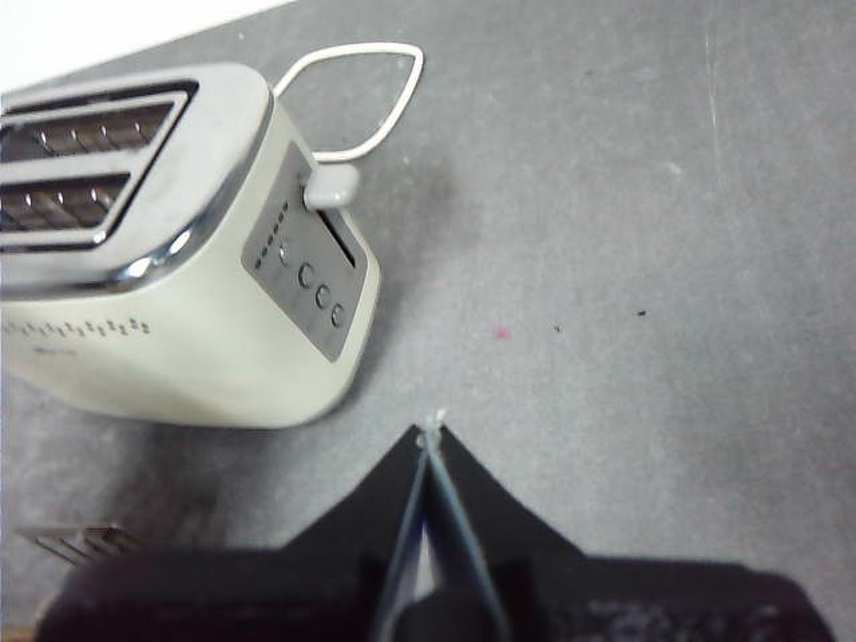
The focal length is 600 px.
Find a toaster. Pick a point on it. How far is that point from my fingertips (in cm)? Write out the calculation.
Where the fingertips would meet: pixel (438, 435), depth ≈ 13.4 cm
Toaster: pixel (191, 274), depth ≈ 26.8 cm
Forward = object depth − fingertip depth = 26.8 − 13.4 = 13.4 cm
Right of the fingertips ≈ -10.9 cm
Down from the fingertips ≈ -4.6 cm
Distance = √(forward² + right² + down²) = √(13.4² + (-10.9)² + (-4.6)²) = 17.9 cm
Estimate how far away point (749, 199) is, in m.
0.398
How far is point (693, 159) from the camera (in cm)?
42.8
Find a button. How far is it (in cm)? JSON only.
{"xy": [323, 294], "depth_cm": 34.8}
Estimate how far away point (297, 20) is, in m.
0.694
